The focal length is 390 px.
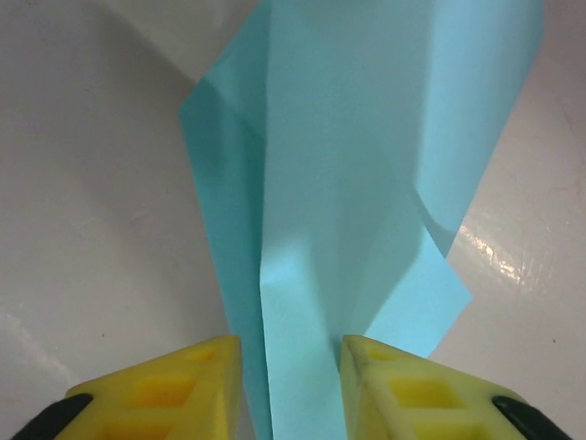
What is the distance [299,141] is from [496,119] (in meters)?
0.073

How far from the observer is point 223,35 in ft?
0.431

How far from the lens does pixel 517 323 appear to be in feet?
0.409

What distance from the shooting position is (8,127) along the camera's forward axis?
0.115m

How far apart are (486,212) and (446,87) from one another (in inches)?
1.81

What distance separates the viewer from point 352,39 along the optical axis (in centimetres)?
13.5

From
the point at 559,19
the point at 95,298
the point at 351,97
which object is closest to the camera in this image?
the point at 95,298

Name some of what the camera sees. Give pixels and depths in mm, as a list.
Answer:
- sheet [367,130]: 129 mm

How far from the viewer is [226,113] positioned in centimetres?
12.5

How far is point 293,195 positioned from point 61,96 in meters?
0.080

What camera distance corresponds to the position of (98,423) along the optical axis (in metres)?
0.057

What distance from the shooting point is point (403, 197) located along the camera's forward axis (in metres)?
0.126

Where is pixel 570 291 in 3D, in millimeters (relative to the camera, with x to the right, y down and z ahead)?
(93, 24, 130)

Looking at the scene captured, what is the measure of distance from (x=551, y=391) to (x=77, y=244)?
15.2cm

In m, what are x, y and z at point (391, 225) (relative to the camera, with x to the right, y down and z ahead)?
(0.031, 0.002, 0.123)

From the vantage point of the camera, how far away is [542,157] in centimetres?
13.9

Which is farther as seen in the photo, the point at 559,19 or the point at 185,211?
the point at 559,19
